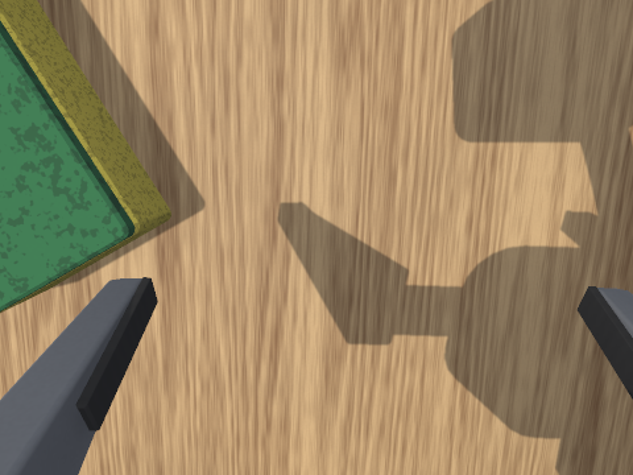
L/R of the sponge seen at <13, 158> w.r.t. gripper: left
the sponge seen at <13, 158> forward separation from the fingertips along the tool axis (centimetres): 4.3
fingertip-to-point <58, 27> distance (centimetres): 14.2
camera depth of point <298, 11> (centimetres): 14.8
